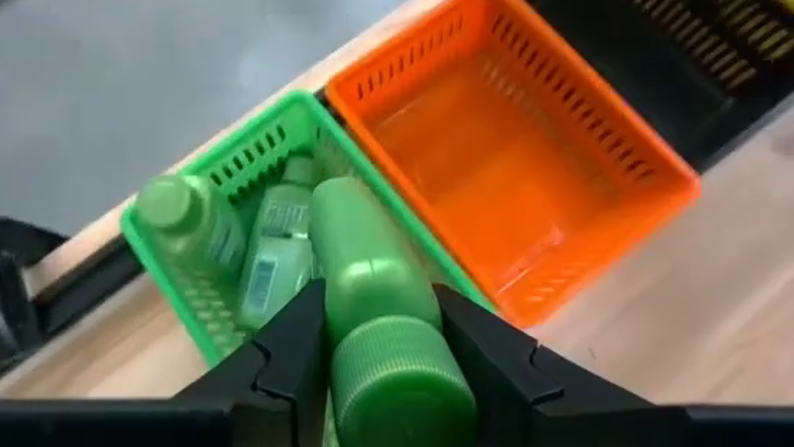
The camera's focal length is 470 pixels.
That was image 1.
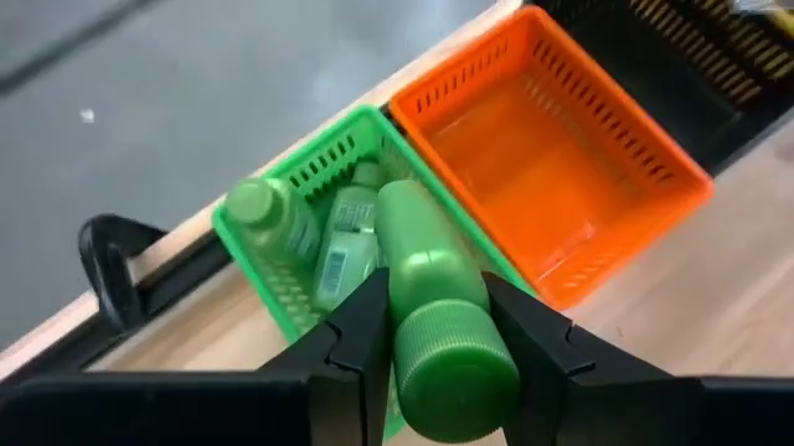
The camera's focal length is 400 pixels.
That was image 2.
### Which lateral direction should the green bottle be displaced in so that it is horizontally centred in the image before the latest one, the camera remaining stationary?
Right

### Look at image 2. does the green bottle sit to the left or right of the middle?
Left

